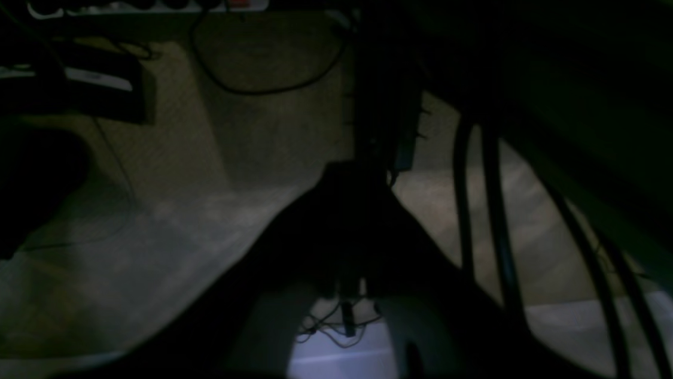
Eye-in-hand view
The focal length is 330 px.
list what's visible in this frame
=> Black cables, dark box-like items at the left, a strip of equipment along the top edge, a greyish-brown surface and a large dark blurry shape in the middle.
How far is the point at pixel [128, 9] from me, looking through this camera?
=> about 408 millimetres
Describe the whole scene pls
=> It's a very dim view of a greyish-brown surface with black cables lying across it. A large dark, out-of-focus shape fills the lower middle, and a big dark form covers the upper right. Some dark box-like items sit at the left, with a paler strip along the bottom.
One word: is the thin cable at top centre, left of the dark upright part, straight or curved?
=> Curved
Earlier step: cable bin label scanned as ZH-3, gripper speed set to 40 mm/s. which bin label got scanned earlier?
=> ZH-3
